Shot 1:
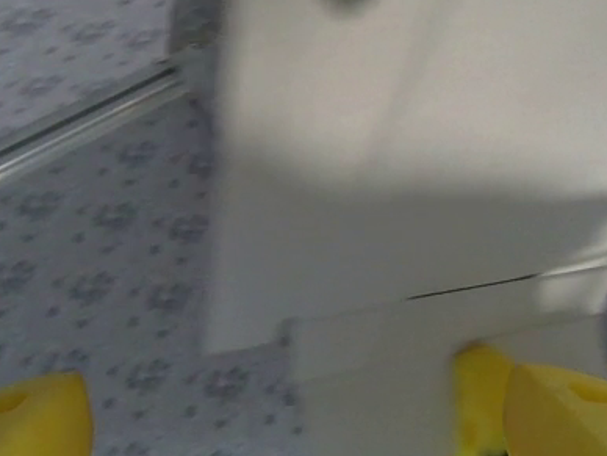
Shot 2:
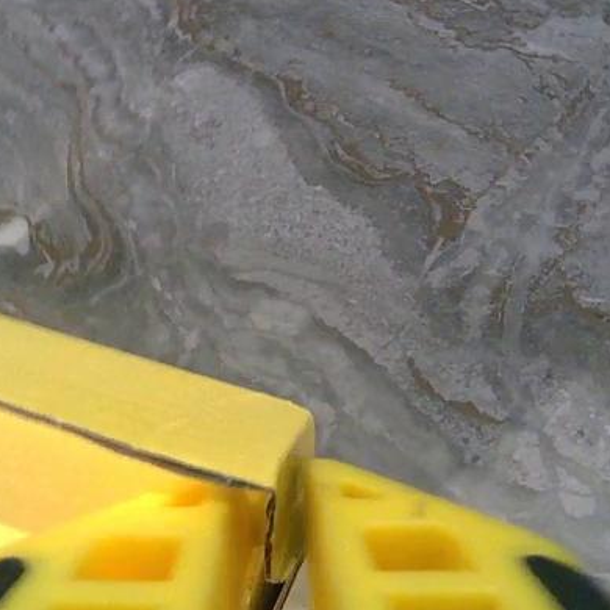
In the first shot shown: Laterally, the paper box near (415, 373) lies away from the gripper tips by 0.044 metres right.
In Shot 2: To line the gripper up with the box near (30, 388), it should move 0.038 metres left and 0.014 metres up.
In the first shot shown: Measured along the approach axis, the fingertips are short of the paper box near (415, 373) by 0.098 metres.
